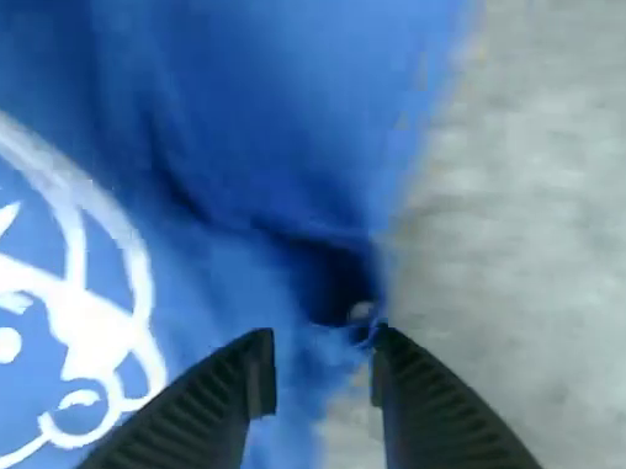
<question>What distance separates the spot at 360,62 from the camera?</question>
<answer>13.9 centimeters</answer>
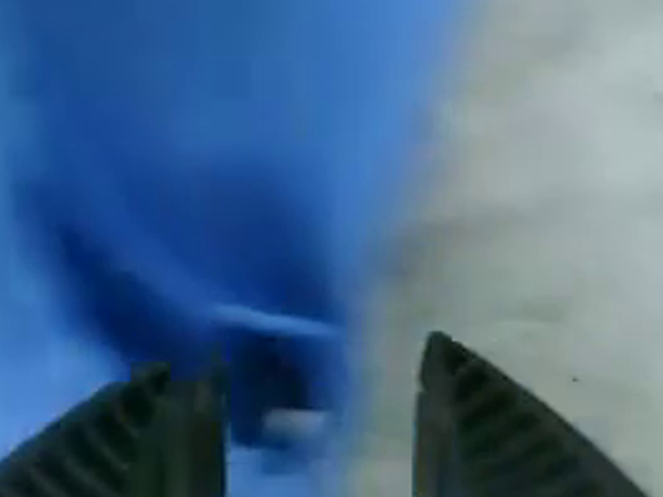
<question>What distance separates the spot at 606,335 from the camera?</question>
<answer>20.2 centimeters</answer>
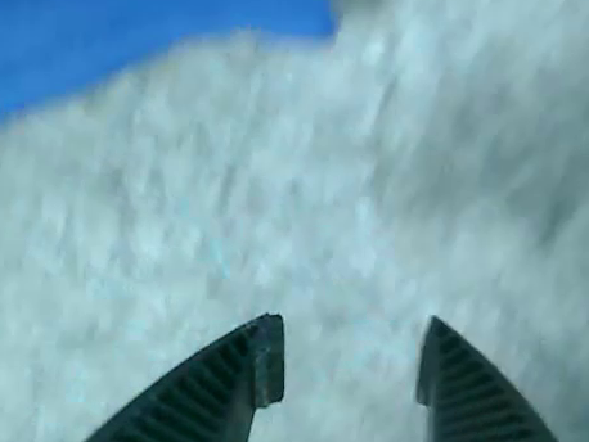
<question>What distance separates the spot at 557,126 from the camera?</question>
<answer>14.9 centimeters</answer>
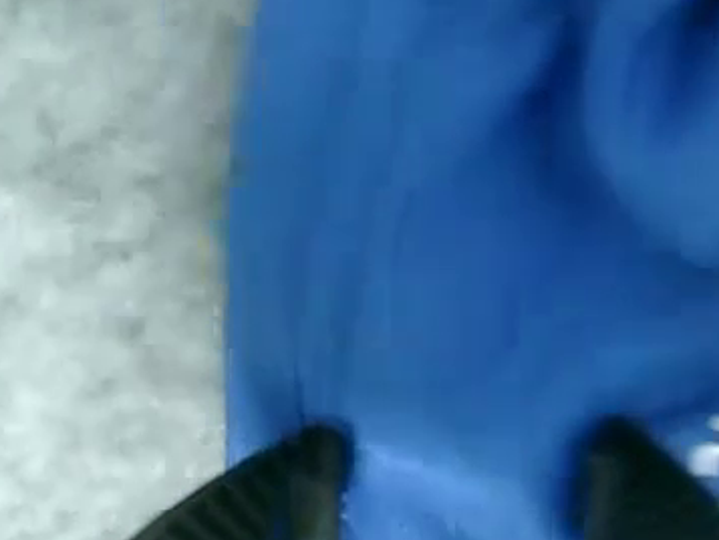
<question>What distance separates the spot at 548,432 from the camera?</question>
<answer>12.2 centimeters</answer>
